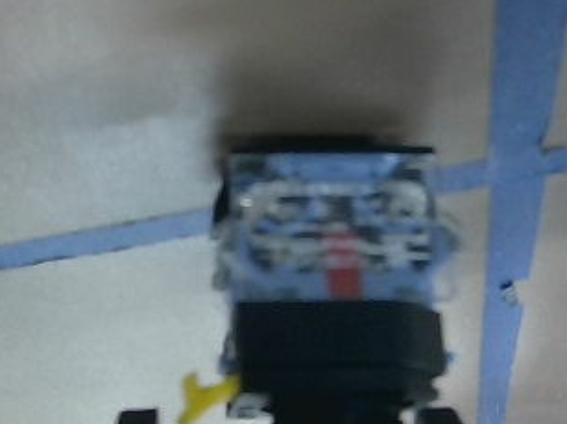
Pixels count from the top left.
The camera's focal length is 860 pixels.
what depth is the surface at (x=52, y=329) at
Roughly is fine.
The depth is 8 in.
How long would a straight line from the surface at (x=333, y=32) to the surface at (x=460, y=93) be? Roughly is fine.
Best guess: 1 in.
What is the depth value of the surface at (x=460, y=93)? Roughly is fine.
Close to 5 in.
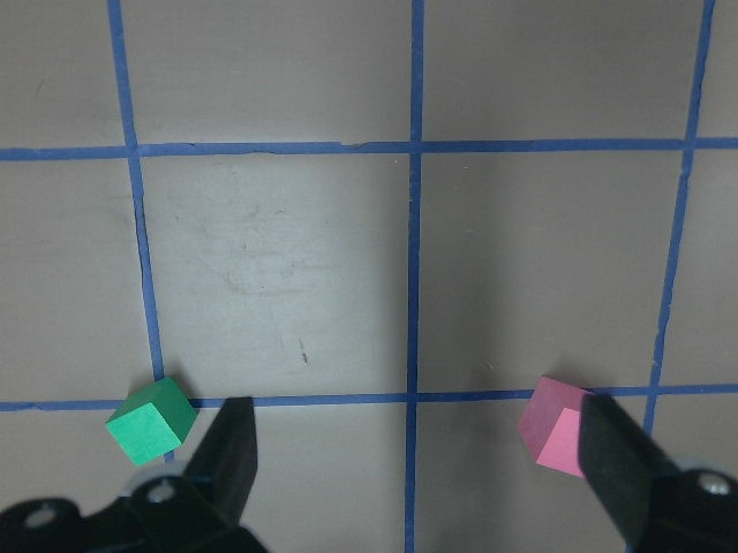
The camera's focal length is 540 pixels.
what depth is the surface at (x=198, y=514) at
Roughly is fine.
The depth is 4 in.
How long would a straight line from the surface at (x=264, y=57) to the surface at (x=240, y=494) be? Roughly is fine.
Best guess: 15 in.
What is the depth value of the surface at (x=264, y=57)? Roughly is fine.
Close to 17 in.
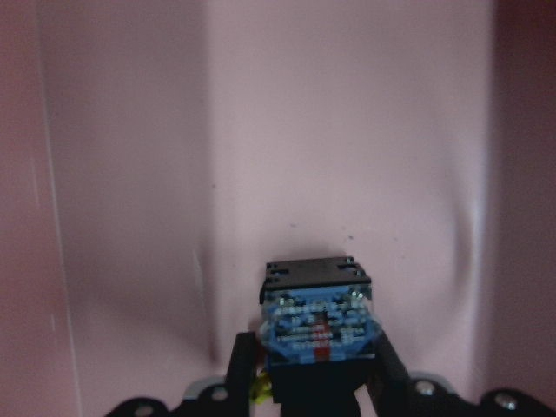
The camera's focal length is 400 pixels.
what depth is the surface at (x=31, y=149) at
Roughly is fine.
The depth is 5 in.
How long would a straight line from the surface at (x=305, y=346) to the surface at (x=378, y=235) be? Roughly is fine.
Best guess: 2 in.
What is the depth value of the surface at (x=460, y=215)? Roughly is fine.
Close to 6 in.
